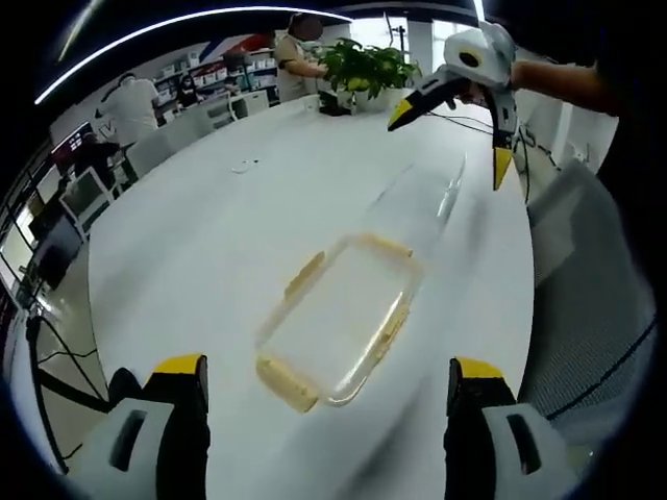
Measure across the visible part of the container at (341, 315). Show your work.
True size ~ 11.2 cm
Edge pixels: (288, 285), (386, 353)
Size in the image = sqrt((386 - 288)**2 + (353 - 285)**2) = 119 px
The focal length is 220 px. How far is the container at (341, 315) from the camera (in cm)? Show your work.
Depth = focal length * true size / size in the image = 220 * 11.2 / 119 = 20.7 cm
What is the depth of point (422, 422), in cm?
13.7
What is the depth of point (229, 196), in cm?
37.9
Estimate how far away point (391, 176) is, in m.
0.374
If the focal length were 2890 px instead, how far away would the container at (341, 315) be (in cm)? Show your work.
Depth = focal length * true size / size in the image = 2890 * 11.2 / 119 = 272.0 cm
